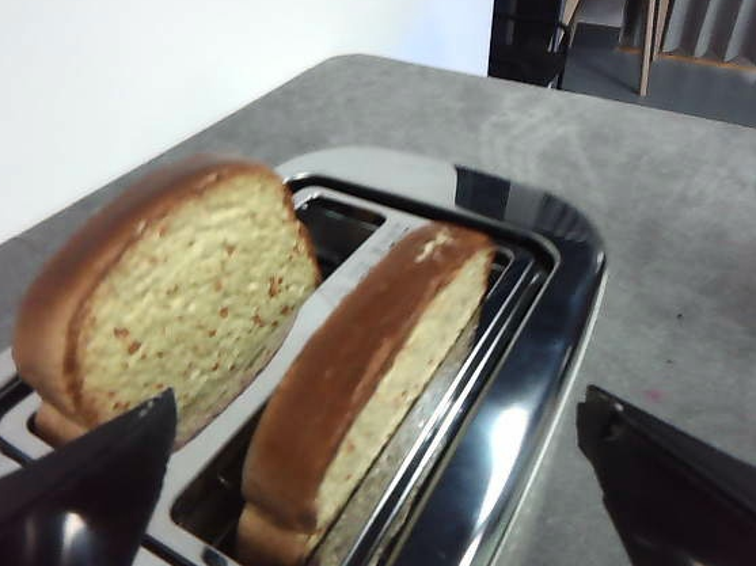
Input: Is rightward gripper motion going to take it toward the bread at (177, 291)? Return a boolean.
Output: False
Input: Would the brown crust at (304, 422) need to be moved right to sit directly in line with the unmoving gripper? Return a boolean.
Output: True
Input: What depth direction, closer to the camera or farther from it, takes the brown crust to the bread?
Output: Farther.
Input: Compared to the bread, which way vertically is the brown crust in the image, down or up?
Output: Down.
